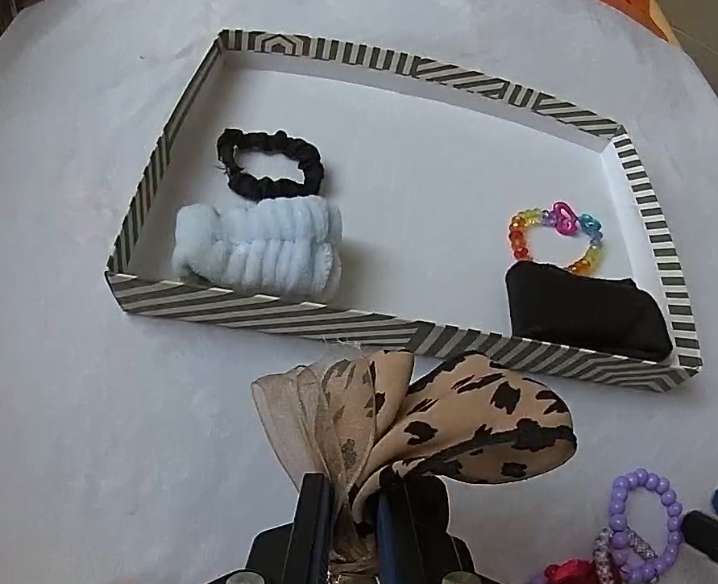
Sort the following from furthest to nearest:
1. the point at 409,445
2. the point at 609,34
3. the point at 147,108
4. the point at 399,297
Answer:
the point at 609,34, the point at 147,108, the point at 399,297, the point at 409,445

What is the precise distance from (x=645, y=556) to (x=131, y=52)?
50.2cm

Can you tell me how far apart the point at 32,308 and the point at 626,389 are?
0.347 m

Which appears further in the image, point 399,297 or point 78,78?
point 78,78

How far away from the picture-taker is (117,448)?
0.654 ft

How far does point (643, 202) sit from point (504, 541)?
0.268 meters

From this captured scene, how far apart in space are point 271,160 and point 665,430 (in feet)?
0.990

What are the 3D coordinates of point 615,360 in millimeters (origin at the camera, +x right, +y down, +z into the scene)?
(136, 32, 236)

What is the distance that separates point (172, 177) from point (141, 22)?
0.658ft

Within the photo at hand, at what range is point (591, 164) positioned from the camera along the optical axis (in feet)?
1.239

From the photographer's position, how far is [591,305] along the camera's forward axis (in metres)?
0.259

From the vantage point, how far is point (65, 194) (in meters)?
0.267

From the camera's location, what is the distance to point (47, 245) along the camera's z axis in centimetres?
24.6

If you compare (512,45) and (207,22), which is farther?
(512,45)

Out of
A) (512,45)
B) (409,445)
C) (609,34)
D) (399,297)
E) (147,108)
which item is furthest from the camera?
(609,34)

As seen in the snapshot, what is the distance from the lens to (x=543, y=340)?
0.247m

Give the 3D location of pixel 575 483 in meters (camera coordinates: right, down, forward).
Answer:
(0.117, 0.099, 0.232)

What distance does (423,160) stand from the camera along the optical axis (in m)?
0.330

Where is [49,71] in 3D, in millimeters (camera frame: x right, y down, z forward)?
(-250, -192, 322)

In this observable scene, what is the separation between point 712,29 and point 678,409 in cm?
89.7

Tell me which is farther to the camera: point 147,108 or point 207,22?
point 207,22

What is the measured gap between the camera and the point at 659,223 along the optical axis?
310 millimetres

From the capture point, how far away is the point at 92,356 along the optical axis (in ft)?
0.720
